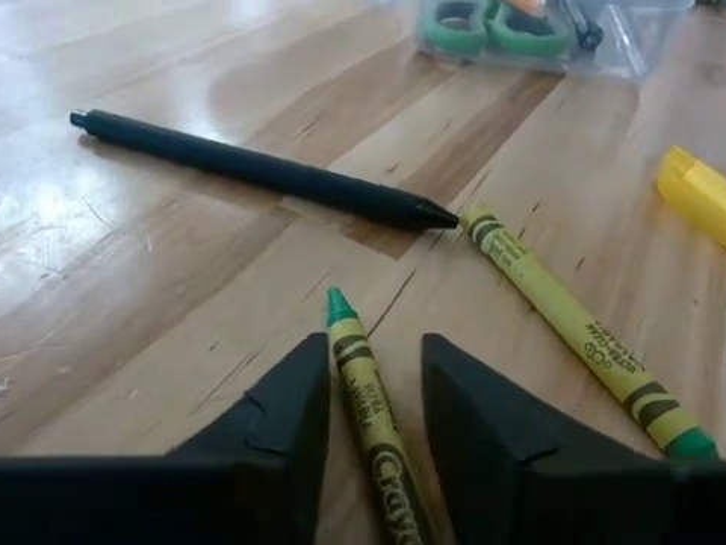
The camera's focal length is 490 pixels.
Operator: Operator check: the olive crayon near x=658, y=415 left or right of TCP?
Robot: right
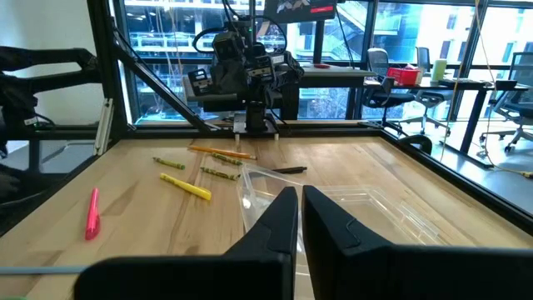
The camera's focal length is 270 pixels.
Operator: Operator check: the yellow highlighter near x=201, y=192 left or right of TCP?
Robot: left
